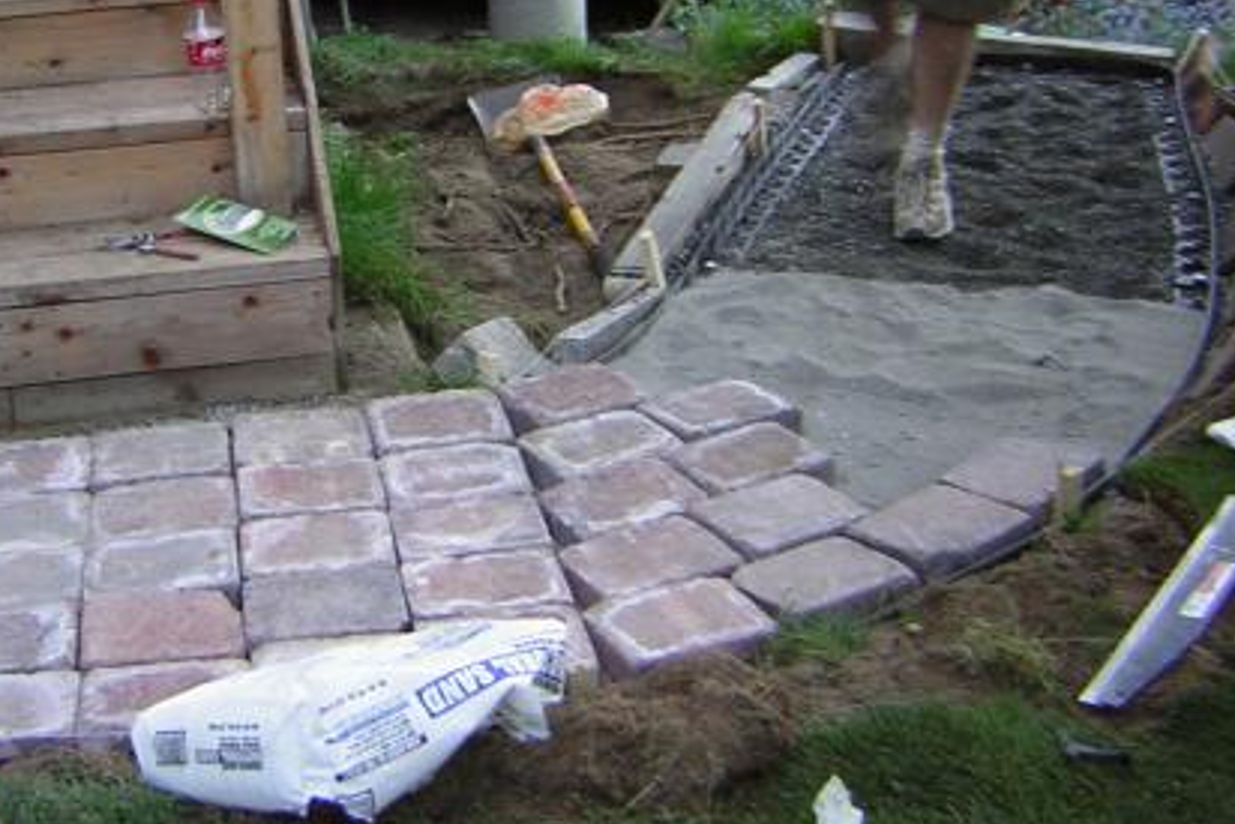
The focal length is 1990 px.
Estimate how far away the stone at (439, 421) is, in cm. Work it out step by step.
Edge pixels: (369, 427), (505, 413)
Physical size ≈ 23.5 cm
Apparent size = √((505 - 369)² + (427 - 413)²) = 137 px
Depth = focal length · physical size / apparent size = 1990 · 23.5 / 137 = 341.4 cm
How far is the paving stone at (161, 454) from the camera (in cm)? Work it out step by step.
Edge pixels: (91, 459), (229, 445)
Physical size ≈ 23.3 cm
Apparent size = √((229 - 91)² + (459 - 445)²) = 139 px
Depth = focal length · physical size / apparent size = 1990 · 23.3 / 139 = 333.6 cm
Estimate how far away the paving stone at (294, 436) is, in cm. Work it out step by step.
Edge pixels: (232, 440), (368, 432)
Physical size ≈ 23.1 cm
Apparent size = √((368 - 232)² + (440 - 432)²) = 136 px
Depth = focal length · physical size / apparent size = 1990 · 23.1 / 136 = 338.0 cm
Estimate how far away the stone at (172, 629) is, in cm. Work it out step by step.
Edge pixels: (80, 631), (241, 621)
Physical size ≈ 22.9 cm
Apparent size = √((241 - 80)² + (631 - 621)²) = 161 px
Depth = focal length · physical size / apparent size = 1990 · 22.9 / 161 = 283.0 cm
